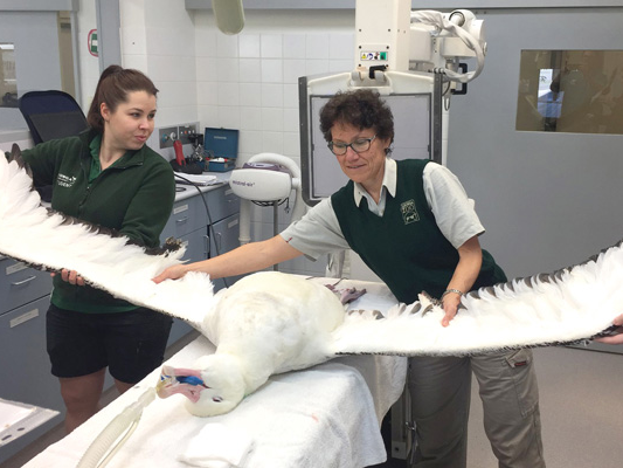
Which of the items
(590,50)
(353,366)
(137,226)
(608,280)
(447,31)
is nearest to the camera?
(608,280)

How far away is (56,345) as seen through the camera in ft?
6.78

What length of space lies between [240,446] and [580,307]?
79cm

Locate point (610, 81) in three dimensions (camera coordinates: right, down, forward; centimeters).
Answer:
(174, -89, 363)

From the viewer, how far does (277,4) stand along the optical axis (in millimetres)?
4122

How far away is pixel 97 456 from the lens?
118 centimetres

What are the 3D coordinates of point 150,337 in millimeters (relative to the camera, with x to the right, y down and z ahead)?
(-511, 329, 2062)

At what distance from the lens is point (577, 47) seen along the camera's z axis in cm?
363

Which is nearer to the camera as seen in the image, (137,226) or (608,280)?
(608,280)

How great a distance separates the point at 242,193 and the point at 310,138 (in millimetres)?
1159

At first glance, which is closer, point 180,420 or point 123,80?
point 180,420

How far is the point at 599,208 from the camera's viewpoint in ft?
12.4

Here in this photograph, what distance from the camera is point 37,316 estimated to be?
111 inches

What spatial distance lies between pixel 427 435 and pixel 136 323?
1005 millimetres

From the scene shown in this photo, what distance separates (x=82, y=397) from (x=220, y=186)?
216 centimetres

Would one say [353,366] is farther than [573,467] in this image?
No

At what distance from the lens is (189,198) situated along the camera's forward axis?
12.7 feet

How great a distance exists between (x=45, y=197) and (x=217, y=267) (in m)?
1.66

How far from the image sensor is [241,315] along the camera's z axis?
1.51 m

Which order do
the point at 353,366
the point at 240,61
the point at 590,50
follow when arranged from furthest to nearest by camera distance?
the point at 240,61
the point at 590,50
the point at 353,366

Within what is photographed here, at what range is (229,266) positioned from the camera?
1991 millimetres

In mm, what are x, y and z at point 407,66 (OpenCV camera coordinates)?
(365, -639, 2422)

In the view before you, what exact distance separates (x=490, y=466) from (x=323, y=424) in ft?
5.35
